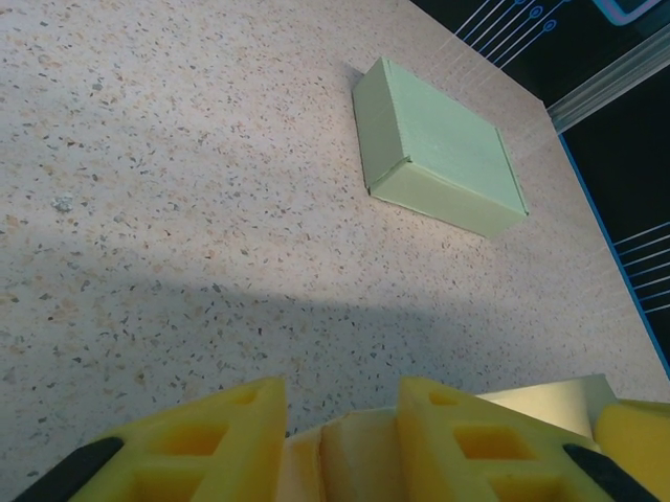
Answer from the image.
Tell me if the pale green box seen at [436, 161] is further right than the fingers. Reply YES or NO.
YES
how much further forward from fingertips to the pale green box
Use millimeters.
223
